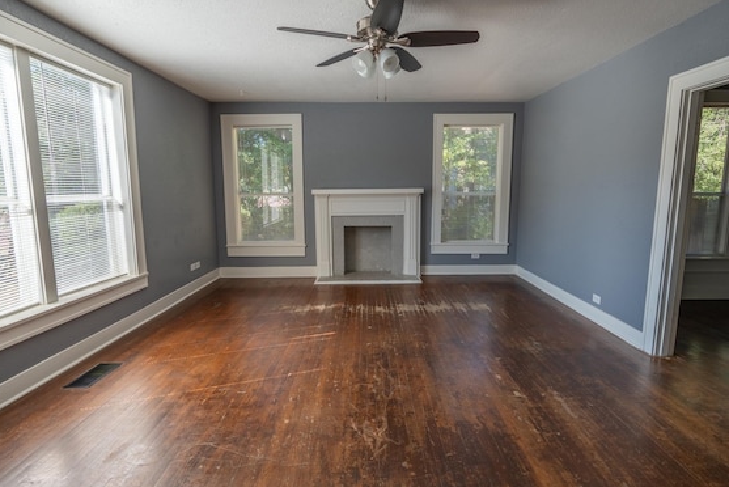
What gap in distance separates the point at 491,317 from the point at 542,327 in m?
0.50

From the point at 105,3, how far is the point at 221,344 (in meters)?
2.67

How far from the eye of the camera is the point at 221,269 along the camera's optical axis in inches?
215

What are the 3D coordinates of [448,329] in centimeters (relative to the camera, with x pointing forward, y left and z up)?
(335, -83, -85)

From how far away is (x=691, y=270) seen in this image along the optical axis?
4027 mm

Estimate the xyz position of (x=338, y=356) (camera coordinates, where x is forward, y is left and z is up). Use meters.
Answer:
(2.81, 0.21, -0.93)

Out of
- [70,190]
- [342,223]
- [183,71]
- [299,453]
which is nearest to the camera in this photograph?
[299,453]

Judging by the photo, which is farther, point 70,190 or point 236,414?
point 70,190

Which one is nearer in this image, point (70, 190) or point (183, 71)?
point (70, 190)

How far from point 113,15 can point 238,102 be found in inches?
104

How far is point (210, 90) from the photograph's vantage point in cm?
448

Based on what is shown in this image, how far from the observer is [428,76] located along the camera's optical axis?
3.84 meters

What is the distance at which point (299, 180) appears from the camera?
524 centimetres

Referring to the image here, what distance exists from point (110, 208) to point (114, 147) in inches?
22.6

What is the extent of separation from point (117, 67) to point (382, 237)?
3.76m

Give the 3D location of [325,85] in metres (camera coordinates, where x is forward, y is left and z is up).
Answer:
(4.21, 0.47, 1.93)

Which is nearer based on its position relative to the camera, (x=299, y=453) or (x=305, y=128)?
(x=299, y=453)

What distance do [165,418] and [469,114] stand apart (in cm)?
506

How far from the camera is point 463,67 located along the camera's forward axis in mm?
3543

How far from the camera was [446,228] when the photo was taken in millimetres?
5379

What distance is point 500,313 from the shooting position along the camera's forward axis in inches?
148

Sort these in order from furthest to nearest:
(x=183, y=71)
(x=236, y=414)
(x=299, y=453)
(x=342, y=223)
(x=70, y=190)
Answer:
(x=342, y=223) > (x=183, y=71) > (x=70, y=190) > (x=236, y=414) > (x=299, y=453)

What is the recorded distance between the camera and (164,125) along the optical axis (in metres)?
3.94
